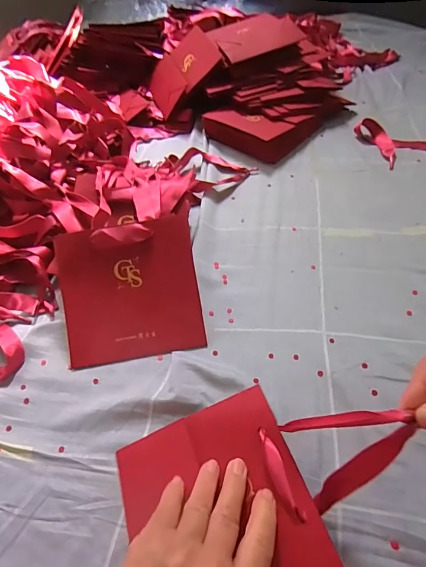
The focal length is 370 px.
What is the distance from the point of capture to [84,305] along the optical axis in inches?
14.82

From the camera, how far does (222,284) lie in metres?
0.424

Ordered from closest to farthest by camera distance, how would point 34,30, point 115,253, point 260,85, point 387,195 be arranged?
point 115,253 < point 387,195 < point 260,85 < point 34,30

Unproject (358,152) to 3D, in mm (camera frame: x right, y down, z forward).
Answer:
(227, -206, 574)

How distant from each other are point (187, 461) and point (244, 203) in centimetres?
34.7

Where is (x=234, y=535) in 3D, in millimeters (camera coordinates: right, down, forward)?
(13, 160, 232)

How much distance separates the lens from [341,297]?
40.3cm

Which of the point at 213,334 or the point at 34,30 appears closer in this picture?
the point at 213,334

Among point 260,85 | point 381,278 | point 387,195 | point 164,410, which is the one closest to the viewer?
point 164,410

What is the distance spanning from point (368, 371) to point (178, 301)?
0.197m

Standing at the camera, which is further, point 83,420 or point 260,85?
point 260,85

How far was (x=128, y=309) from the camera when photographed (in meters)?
0.378

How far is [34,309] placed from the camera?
16.27 inches

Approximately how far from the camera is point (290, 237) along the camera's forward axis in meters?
0.469

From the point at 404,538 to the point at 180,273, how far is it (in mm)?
288

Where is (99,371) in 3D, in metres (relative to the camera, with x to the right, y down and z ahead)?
(-0.113, 0.088, 0.366)

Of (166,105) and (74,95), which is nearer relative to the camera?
(74,95)

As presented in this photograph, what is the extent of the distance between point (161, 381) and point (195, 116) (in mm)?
497

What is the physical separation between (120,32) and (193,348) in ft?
2.246

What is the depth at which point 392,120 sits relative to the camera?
621 mm

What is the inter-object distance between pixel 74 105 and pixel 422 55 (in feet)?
2.418

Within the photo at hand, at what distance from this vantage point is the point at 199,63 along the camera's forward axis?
0.646m

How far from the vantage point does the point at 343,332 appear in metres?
0.375
